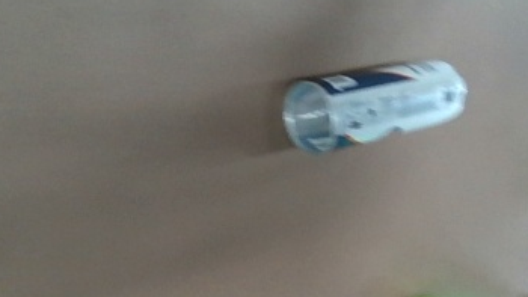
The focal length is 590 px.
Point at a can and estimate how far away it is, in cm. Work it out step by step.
Pixel: (373, 104)
Opposite edges: (369, 70), (380, 139)
Size in pixels = √((380 − 369)² + (139 − 70)²) = 70 px
Real size ≈ 7.4 cm
Distance = focal length × real size / size in pixels = 590 × 7.4 / 70 = 62.4 cm
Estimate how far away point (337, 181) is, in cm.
69.6
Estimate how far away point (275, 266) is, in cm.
68.0
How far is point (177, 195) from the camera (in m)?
0.566
